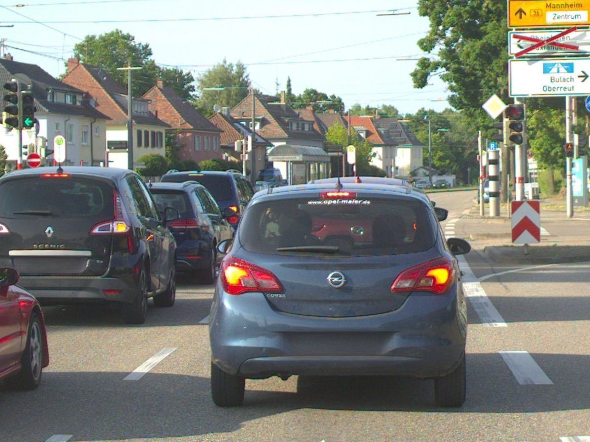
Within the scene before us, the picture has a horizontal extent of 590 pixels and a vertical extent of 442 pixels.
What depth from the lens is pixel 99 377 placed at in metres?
14.4

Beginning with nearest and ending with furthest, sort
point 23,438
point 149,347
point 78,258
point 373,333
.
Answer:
1. point 23,438
2. point 373,333
3. point 149,347
4. point 78,258

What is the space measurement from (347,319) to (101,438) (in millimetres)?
1824

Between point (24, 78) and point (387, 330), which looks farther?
point (24, 78)

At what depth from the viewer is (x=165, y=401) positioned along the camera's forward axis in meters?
12.9

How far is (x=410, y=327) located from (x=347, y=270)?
1.77 ft

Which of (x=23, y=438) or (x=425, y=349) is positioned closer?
(x=23, y=438)

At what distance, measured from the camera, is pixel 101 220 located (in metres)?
19.1

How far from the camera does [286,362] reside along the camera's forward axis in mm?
11917

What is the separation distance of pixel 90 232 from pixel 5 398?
606 cm

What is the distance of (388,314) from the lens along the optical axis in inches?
469

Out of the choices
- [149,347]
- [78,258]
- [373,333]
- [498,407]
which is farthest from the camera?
[78,258]

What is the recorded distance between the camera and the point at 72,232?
746 inches

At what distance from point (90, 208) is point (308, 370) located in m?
7.65

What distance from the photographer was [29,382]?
43.1ft

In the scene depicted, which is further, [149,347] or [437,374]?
[149,347]

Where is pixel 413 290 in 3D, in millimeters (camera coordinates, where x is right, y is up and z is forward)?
(754, -440, 11964)

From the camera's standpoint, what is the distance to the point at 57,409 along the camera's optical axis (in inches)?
488

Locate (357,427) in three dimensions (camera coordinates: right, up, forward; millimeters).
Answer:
(383, -1256, 11521)

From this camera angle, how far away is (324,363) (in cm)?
1184

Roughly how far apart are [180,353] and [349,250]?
4.56 m

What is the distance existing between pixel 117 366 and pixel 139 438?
4341mm

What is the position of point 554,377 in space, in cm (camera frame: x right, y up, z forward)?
(200, -120, 1448)
